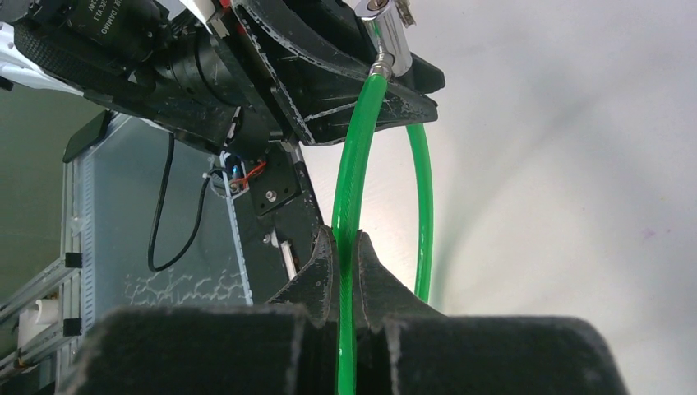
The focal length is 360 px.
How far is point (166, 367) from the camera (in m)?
0.03
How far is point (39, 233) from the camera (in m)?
1.14
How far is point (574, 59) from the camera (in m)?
0.31
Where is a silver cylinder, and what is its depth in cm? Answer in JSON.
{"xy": [378, 28], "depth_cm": 17.7}
